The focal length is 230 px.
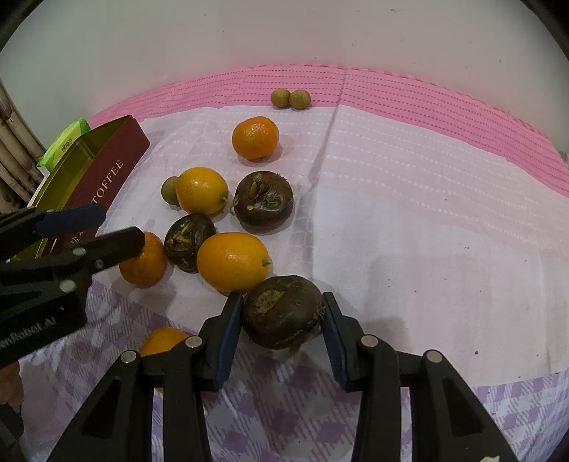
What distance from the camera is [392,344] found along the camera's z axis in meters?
0.11

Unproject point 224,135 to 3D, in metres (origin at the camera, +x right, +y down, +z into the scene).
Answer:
(-0.065, -0.104, 0.224)

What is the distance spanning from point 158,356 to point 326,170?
0.547 ft

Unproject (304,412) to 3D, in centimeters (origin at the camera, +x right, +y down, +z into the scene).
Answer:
(1.1, 9.2, 8.8)

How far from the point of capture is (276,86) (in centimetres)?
27.7

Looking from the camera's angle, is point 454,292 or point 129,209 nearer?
point 454,292

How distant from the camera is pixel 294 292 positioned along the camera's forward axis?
10.5cm

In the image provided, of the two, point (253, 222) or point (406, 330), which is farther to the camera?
point (253, 222)

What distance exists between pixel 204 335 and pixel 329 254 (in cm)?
8.7

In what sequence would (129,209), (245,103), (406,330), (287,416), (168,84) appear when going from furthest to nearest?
(168,84), (245,103), (129,209), (406,330), (287,416)

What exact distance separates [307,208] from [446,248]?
0.11m

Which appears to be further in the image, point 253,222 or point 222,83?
point 222,83

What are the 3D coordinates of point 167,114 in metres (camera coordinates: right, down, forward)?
(-0.179, -0.182, 0.283)

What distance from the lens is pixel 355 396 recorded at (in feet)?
0.29

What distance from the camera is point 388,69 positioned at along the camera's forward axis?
27.0cm

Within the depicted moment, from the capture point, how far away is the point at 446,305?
0.368ft

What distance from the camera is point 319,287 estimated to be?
5.06 inches

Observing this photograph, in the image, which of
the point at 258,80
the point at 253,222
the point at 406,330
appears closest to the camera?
the point at 406,330

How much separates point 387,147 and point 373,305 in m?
0.15

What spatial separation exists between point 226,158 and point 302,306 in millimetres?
159

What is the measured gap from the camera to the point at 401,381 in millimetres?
62

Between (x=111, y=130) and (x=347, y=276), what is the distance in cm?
35.7

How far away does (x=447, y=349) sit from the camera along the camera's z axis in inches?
3.86
